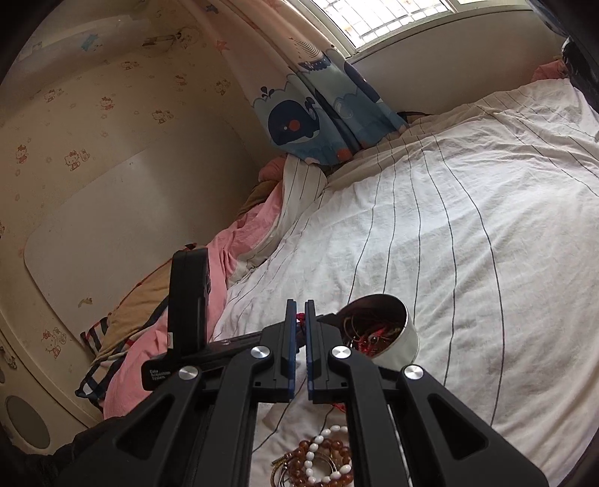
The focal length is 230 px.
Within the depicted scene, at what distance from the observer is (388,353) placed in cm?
18.2

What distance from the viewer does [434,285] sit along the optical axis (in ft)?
0.820

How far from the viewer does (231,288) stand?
616 millimetres

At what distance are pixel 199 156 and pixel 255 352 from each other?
1223 millimetres

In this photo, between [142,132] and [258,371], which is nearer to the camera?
[258,371]

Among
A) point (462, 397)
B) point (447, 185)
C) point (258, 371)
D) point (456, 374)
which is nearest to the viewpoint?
point (258, 371)

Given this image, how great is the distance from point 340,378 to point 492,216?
1.116 ft

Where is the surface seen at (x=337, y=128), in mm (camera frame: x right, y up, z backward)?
(149, 505, -844)

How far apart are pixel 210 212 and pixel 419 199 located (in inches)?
36.22

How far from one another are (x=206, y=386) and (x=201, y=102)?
1.522 m

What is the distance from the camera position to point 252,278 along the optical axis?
614 mm

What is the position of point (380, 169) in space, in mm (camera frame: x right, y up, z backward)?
(265, 275, -704)

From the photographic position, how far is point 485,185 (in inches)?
12.48

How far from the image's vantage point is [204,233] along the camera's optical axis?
100.2 cm

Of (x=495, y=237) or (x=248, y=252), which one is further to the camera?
(x=248, y=252)

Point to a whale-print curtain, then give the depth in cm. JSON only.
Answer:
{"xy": [317, 109], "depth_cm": 79.7}

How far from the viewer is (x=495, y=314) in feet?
0.508

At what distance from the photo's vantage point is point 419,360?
0.614 feet
